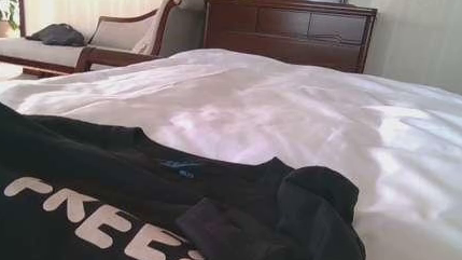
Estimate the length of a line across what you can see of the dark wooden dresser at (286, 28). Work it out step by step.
True size ≈ 112.9 cm
Opposite edges: (206, 17), (369, 41)
Apparent size = √((369 - 206)² + (41 - 17)²) = 165 px
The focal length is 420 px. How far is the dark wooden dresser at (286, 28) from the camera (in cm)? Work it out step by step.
Distance from the camera = focal length · true size / apparent size = 420 · 112.9 / 165 = 287.4 cm
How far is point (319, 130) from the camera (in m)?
0.61
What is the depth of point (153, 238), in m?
0.30
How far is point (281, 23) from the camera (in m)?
2.85
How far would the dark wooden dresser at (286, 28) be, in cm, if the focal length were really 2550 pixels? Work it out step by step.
Distance from the camera = focal length · true size / apparent size = 2550 · 112.9 / 165 = 1744.8 cm
